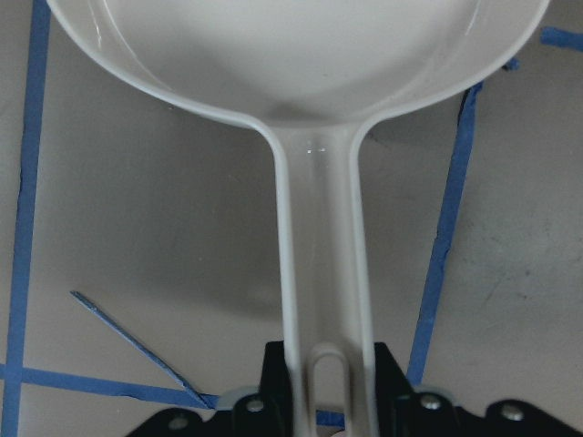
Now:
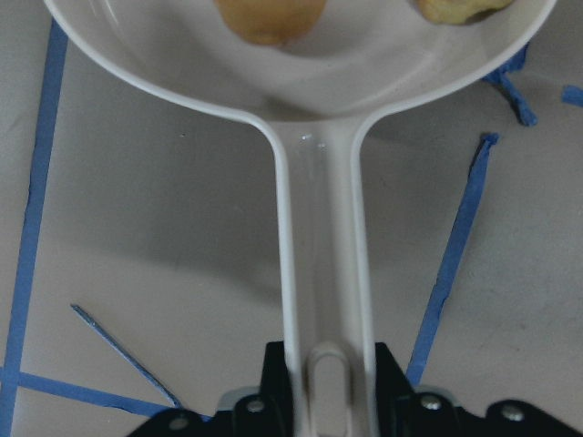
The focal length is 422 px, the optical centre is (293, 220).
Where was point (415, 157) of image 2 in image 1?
hidden
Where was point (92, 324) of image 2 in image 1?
[93, 309]
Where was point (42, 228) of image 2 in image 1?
[36, 215]
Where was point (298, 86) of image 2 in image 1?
[281, 46]
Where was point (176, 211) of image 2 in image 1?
[170, 186]
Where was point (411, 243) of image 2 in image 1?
[408, 197]
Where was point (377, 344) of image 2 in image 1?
on the gripper
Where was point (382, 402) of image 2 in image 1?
on the gripper
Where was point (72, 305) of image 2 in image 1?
[72, 292]
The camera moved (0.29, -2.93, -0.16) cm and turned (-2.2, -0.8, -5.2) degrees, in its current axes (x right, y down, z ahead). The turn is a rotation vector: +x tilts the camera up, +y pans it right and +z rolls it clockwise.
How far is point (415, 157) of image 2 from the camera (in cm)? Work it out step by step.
Same point in image 1: hidden, so can't triangulate
Depth ≈ 23.2 cm
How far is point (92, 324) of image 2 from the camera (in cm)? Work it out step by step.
Same point in image 1: (93, 309)
Lens distortion: small
Corrected for the turn = (93, 309) rotated by (2.2, 0.8, 5.2) degrees = (95, 274)
Parallax in y = 274 − 324 = -50 px
Pixels from centre = 274 − 220 = 54 px
Depth = (focal length × move down − pixels from centre × move ahead) ÷ parallax = (422 × (-2.93) − 54 × (-0.16)) ÷ (-50) = (-1236.46 − (-8.64)) ÷ (-50) = -1227.82 ÷ (-50) = 24.6 cm
